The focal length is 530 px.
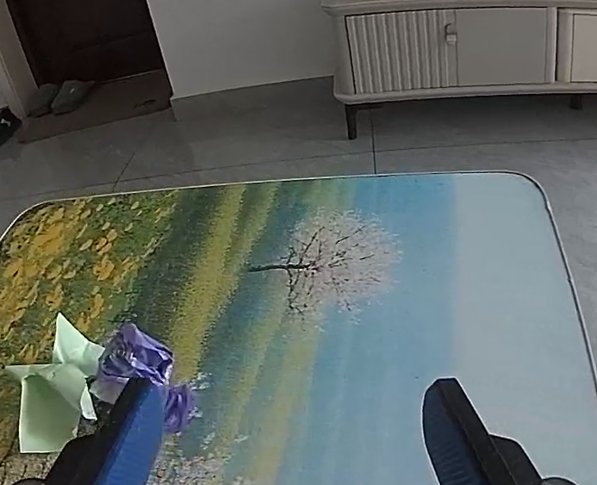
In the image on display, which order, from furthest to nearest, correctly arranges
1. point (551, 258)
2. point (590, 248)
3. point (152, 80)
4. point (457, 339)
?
1. point (152, 80)
2. point (590, 248)
3. point (551, 258)
4. point (457, 339)

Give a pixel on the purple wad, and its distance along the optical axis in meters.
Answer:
[139,357], 0.325 meters

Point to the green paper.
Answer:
(52,388)

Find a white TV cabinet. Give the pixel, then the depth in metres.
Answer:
(568, 47), 1.264 metres

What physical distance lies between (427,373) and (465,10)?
1197 mm

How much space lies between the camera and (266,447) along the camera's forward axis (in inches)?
11.97

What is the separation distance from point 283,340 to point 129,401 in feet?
0.880

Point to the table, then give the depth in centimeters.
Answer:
[387,345], 35.0 centimeters

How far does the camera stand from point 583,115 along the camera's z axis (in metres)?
1.441

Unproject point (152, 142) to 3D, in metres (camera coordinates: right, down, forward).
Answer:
(-0.503, -0.346, 1.759)

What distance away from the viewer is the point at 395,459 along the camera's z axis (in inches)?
11.15

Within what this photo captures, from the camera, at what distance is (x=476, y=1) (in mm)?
1219

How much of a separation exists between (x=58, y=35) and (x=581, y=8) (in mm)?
2268

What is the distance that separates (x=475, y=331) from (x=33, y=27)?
265.6 cm

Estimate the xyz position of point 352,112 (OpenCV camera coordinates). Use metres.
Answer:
(0.155, -0.372, 1.481)

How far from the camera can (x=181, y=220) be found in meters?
0.508

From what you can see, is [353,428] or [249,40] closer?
[353,428]

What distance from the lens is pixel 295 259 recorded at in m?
0.433

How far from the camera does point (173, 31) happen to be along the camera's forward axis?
165.8 cm

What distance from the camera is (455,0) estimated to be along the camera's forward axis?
1.225 metres

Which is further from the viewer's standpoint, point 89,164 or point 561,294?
point 89,164
